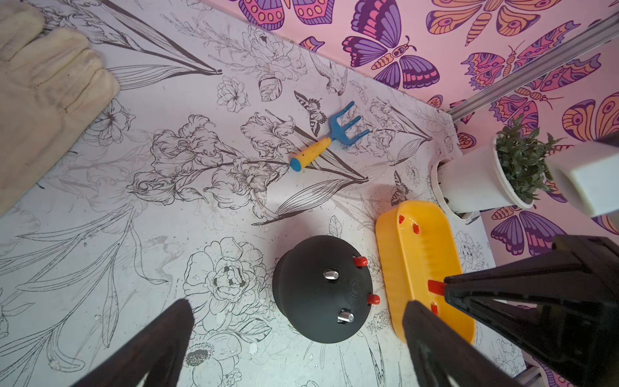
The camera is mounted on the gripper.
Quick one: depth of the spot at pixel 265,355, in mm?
282 mm
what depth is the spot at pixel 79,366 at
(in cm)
20.4 cm
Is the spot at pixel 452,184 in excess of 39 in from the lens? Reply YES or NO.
NO
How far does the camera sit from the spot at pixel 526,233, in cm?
62.2 cm
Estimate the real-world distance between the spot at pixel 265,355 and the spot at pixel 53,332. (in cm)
21.7 cm
